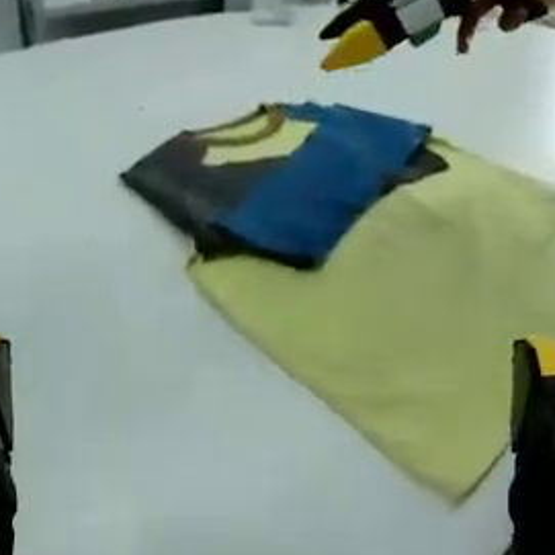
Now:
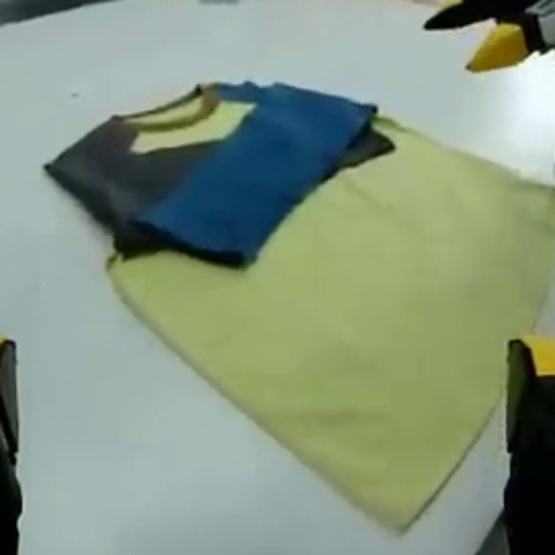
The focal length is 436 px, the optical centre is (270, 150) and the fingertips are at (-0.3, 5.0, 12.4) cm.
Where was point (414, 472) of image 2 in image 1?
[468, 450]
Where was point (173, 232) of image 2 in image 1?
[248, 237]
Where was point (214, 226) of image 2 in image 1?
[285, 232]
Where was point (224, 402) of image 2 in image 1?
[297, 388]
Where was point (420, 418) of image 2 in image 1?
[473, 405]
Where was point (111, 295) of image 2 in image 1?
[191, 293]
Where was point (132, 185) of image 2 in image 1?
[207, 194]
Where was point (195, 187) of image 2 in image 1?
[266, 197]
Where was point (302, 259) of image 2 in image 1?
[365, 263]
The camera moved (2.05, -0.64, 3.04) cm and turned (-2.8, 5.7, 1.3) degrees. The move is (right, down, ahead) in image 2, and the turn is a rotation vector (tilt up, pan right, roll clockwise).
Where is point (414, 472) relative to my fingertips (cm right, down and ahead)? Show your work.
Same point in image 1: (468, 450)
Lens distortion: noticeable, but triangulation still works here
With the camera's turn undone = (468, 450) rotated by (2.8, -5.7, -1.3) degrees = (419, 405)
Shift in y = 405 - 472 = -67 px
Pixels from centre = 405 - 150 = 255 px
Depth = (focal length · move down - pixels from centre · move ahead) / shift = (436 · (-0.64) - 255 · 3.04) / (-67) = (-279.04 - 775.2) / (-67) = -1054.24 / (-67) = 15.7 cm
Right of the camera ≈ 6.9 cm
Down from the camera ≈ 15.4 cm
From the fingertips = (right, down, depth) - fingertips = (6.9, 15.4, 15.7) - (-0.3, 5.0, 12.4) = (7.2, 10.4, 3.3) cm
Would closing now pinch that exact spot? no
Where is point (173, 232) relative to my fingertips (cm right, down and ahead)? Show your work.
Same point in image 1: (248, 237)
Lens distortion: too large to triangulate
Estimated depth ≈ 29.7 cm
Right of the camera ≈ -6.9 cm
Down from the camera ≈ 5.8 cm
From the fingertips = (right, down, depth) - fingertips = (-6.9, 5.8, 29.7) - (-0.3, 5.0, 12.4) = (-6.6, 0.8, 17.3) cm
Would closing now pinch that exact spot? no
